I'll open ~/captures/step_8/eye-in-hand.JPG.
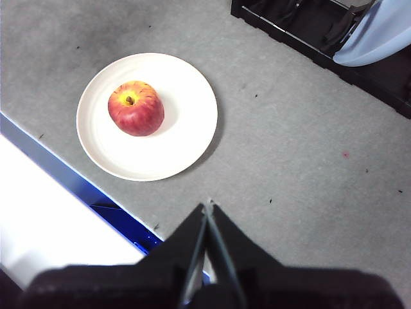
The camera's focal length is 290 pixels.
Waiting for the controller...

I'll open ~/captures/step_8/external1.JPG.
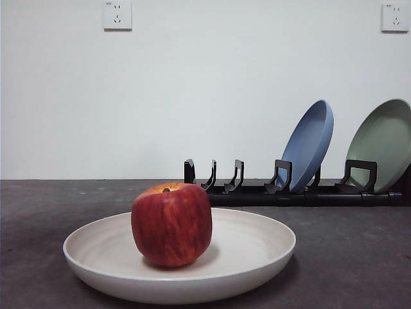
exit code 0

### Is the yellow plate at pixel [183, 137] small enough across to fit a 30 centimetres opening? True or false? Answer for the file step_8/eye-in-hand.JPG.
true

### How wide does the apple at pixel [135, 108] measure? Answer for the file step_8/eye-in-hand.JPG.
~6.7 centimetres

